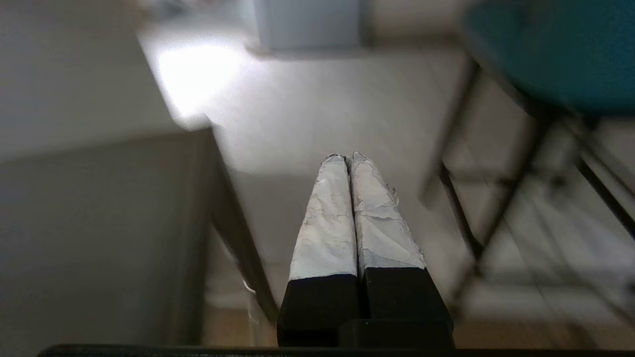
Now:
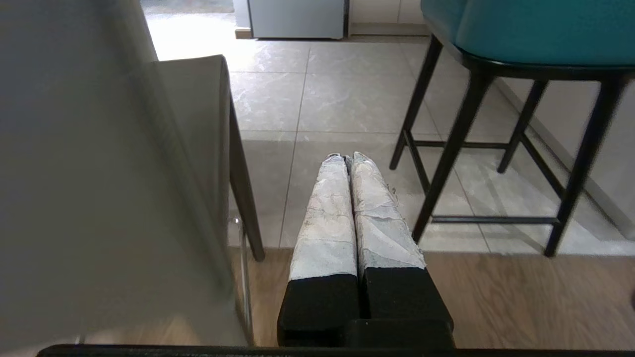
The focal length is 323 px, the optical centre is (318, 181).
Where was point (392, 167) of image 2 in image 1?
[426, 204]
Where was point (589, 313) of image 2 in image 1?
out of view
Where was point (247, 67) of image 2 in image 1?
[258, 84]
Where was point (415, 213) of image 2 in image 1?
[457, 263]
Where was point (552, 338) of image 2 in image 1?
out of view
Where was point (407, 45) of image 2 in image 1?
[430, 51]
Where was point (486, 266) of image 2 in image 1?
[547, 334]
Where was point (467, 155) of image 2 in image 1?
hidden
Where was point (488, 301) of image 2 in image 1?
out of view
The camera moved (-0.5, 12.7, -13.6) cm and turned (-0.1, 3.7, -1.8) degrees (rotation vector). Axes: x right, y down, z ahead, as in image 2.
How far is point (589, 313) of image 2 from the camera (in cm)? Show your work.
Same point in image 1: out of view, so can't triangulate
Depth by eye ≈ 80.0 cm
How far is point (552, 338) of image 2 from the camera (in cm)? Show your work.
Same point in image 1: out of view, so can't triangulate
Depth by eye ≈ 75.4 cm
